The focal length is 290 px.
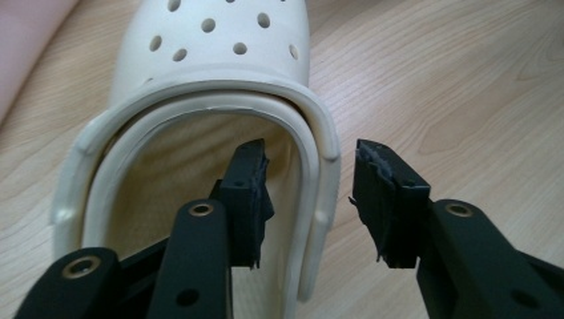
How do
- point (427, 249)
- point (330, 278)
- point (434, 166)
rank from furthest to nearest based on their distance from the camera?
point (434, 166)
point (330, 278)
point (427, 249)

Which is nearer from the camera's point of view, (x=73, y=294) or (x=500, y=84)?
(x=73, y=294)

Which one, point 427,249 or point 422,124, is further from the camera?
point 422,124

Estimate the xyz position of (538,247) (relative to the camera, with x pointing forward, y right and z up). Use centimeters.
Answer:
(19.9, 17.8, -6.1)

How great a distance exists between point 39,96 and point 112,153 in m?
0.121

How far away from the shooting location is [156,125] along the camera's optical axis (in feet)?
0.292

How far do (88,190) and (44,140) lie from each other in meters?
0.112

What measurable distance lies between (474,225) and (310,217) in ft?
0.181

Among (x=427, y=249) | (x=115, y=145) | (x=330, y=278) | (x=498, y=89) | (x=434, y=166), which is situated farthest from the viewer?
(x=498, y=89)

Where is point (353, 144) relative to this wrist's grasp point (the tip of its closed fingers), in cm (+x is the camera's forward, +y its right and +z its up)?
(8.7, 3.9, 1.3)

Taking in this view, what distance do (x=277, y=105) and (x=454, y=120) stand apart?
0.185 meters

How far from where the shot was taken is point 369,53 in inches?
8.85

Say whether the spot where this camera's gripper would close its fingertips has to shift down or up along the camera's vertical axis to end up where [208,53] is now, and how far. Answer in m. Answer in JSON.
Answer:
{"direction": "up", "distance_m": 0.039}

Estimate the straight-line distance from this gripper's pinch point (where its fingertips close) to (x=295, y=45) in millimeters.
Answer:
54

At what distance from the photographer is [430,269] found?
7.2cm

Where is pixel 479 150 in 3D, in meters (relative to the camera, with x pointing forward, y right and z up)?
(0.215, 0.148, 0.007)

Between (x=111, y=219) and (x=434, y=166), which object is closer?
(x=111, y=219)

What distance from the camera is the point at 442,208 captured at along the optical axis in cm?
7.2

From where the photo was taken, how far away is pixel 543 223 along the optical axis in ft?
0.675

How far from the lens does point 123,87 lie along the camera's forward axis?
0.103 meters

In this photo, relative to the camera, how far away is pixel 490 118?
0.227m

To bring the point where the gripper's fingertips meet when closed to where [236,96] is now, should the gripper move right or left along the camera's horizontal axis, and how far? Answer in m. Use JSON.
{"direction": "left", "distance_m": 0.024}

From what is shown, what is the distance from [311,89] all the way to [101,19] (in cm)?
15.0

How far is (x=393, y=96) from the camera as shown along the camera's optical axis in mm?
216

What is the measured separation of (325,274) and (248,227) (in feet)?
0.369

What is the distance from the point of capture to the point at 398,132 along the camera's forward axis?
0.208 m

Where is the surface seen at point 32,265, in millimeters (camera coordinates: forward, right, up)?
(144, -126, -53)
